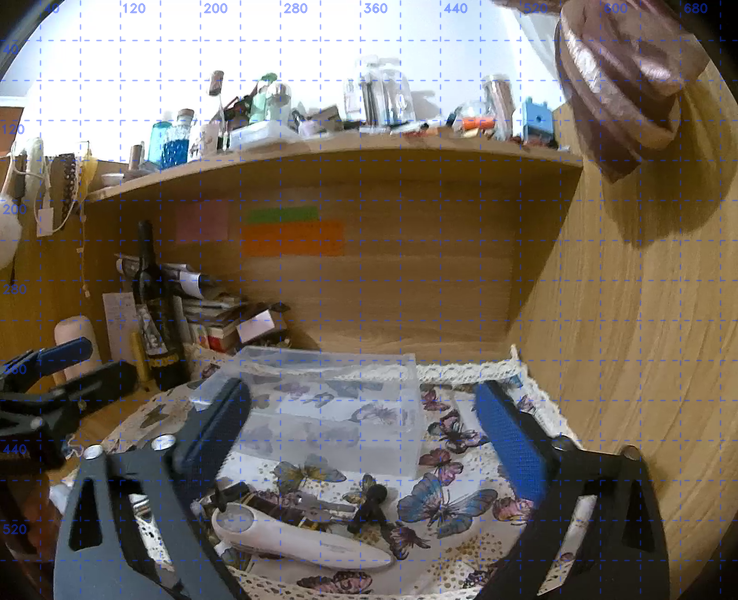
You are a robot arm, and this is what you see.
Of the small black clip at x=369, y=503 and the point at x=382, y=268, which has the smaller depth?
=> the small black clip at x=369, y=503
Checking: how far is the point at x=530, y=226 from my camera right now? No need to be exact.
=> around 39 centimeters
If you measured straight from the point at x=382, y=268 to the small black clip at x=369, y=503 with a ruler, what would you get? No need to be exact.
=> around 38 centimeters
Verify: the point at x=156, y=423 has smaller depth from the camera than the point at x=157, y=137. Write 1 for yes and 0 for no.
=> 1
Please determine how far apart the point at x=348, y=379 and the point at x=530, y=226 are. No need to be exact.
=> around 39 centimeters
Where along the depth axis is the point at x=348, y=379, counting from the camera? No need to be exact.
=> around 46 centimeters
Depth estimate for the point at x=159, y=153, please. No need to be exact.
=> around 37 centimeters
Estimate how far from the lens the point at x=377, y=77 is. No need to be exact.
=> around 37 centimeters
